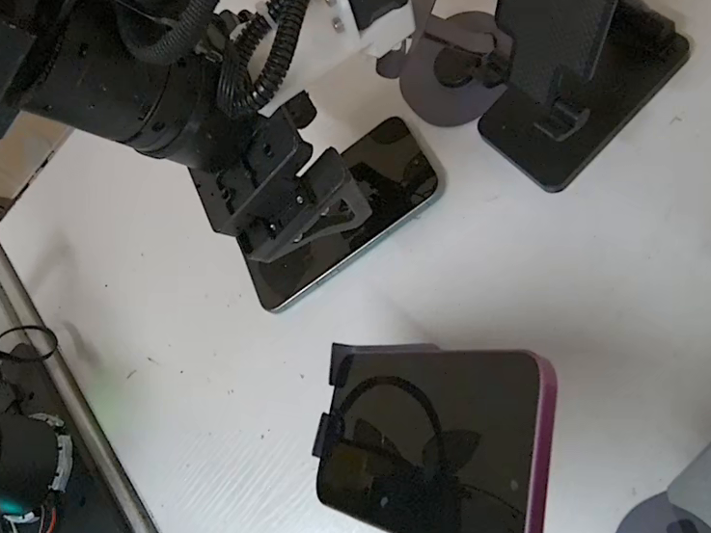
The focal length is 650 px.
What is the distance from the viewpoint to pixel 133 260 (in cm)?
51.8

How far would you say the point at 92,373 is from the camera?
19.69 inches

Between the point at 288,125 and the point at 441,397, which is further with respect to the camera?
the point at 288,125

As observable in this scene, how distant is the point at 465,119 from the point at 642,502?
0.751 feet

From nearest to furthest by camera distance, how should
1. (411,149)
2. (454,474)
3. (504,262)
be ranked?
(454,474)
(504,262)
(411,149)

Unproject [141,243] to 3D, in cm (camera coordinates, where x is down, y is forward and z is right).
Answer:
(-1.9, 52.0, -17.5)

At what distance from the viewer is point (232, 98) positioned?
0.295 metres

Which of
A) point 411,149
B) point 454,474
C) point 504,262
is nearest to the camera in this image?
point 454,474

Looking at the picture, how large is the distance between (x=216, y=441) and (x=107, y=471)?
90mm

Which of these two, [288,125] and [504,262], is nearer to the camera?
[288,125]

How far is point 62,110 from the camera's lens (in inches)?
10.30

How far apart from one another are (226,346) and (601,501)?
0.815ft

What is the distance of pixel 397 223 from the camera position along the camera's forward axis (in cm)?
42.3

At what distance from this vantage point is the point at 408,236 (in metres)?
0.423

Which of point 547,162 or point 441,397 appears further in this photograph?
point 547,162

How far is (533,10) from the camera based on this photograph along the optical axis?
33.9cm

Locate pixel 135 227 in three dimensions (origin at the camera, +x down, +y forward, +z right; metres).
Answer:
(-0.031, 0.528, -0.183)

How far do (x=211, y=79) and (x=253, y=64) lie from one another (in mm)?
26

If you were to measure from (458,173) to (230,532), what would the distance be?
256 millimetres

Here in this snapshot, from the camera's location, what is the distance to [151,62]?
25.3cm

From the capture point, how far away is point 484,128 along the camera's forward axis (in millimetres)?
416

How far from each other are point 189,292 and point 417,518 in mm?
277

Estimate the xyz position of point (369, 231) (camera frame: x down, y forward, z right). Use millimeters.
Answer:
(-23, 429, 8)
